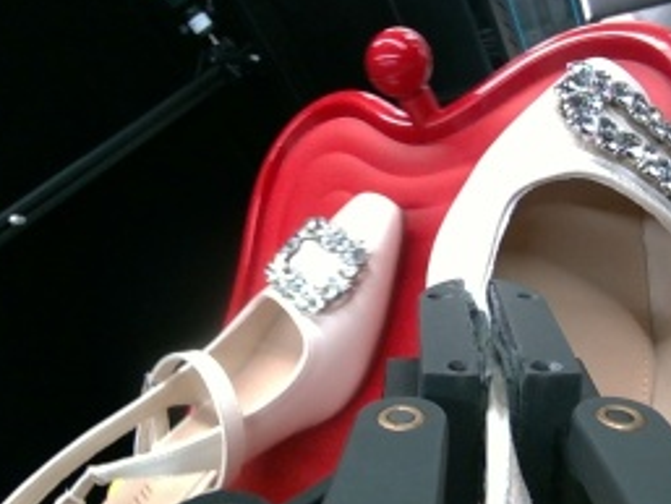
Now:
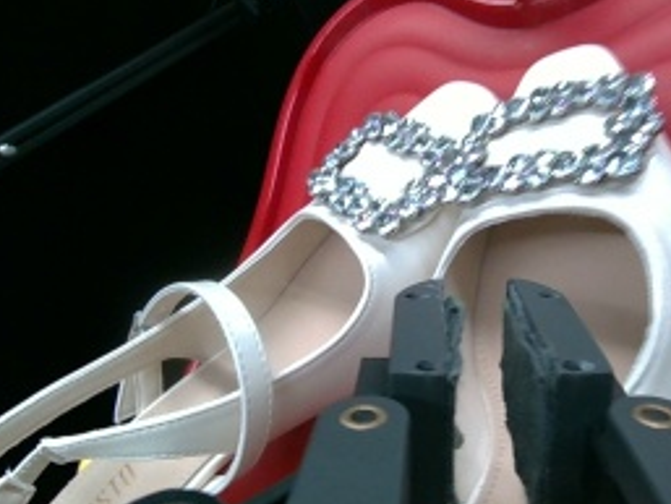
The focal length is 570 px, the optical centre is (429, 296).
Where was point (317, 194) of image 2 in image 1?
[272, 281]
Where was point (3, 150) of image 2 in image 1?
[14, 219]
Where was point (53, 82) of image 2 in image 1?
[55, 154]
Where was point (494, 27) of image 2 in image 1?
[399, 141]
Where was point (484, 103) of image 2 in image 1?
[386, 209]
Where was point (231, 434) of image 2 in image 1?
[217, 458]
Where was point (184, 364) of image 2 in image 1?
[184, 409]
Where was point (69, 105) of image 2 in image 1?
[70, 174]
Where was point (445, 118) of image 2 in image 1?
[357, 224]
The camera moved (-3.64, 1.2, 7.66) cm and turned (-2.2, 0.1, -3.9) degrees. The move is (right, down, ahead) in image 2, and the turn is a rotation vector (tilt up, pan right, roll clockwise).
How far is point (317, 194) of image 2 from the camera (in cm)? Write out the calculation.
Match in image 1: (272, 281)
Lens distortion: small
Corrected for the turn = (272, 281) rotated by (2.2, -0.1, 3.9) degrees = (273, 248)
Shift in y = 248 − 194 = 54 px
Pixels from centre = 248 − 296 = -48 px
Depth = (focal length × move down − pixels from centre × move ahead) / shift = (570 × 1.2 − (-48) × 7.66) / 54 = (684 − (-367.68)) / 54 = 1051.68 / 54 = 19.5 cm
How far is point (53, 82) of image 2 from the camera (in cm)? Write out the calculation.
Match in image 1: (55, 154)
Lens distortion: small
Corrected for the turn = (55, 154) rotated by (2.2, -0.1, 3.9) degrees = (61, 105)
Shift in y = 105 − 82 = 23 px
Pixels from centre = 105 − 296 = -191 px
Depth = (focal length × move down − pixels from centre × move ahead) / shift = (570 × 1.2 − (-191) × 7.66) / 23 = (684 − (-1463.06)) / 23 = 2147.06 / 23 = 93.4 cm
